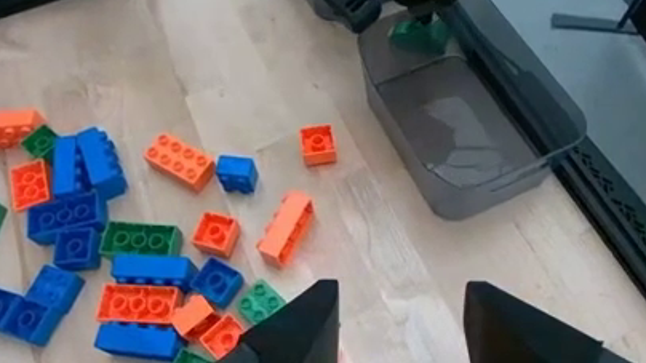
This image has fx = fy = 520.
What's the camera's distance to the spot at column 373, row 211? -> 19.2 in
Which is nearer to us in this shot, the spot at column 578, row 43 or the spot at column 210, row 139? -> The spot at column 210, row 139
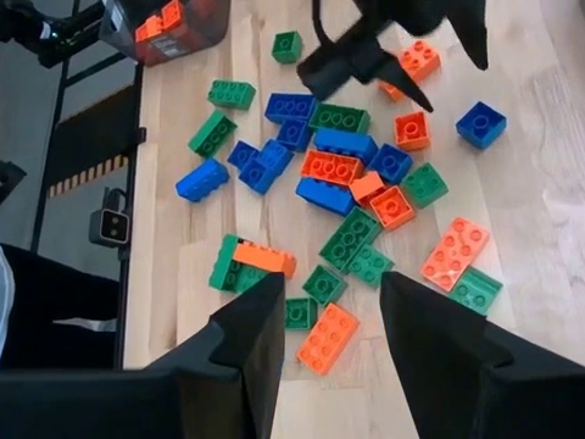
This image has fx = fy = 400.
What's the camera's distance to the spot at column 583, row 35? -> 14.7 in
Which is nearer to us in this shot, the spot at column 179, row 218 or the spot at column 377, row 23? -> The spot at column 377, row 23
